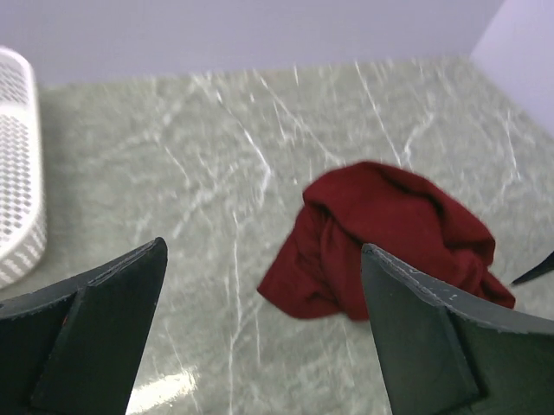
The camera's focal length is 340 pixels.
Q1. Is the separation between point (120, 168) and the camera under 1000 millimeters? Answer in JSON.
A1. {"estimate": true}

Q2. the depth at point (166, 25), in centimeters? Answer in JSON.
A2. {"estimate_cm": 55}

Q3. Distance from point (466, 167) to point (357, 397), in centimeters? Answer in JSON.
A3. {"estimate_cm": 45}

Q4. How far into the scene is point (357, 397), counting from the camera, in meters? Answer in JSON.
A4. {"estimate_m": 0.36}

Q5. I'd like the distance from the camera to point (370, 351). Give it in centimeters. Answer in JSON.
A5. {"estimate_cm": 39}

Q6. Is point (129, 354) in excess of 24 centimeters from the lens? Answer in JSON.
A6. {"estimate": false}

